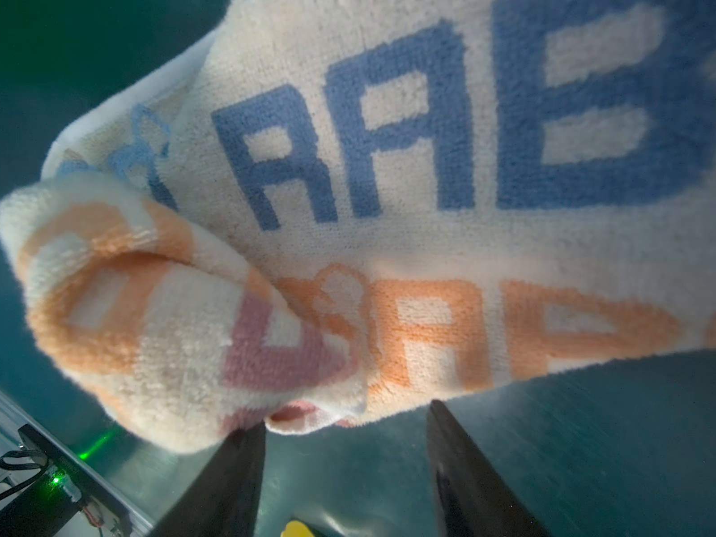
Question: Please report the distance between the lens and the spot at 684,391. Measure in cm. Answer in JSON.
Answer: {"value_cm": 9.4}

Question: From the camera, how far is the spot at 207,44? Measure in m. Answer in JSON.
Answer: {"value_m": 0.083}

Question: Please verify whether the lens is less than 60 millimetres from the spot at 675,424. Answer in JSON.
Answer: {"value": false}

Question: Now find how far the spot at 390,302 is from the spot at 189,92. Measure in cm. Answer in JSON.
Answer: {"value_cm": 8.9}

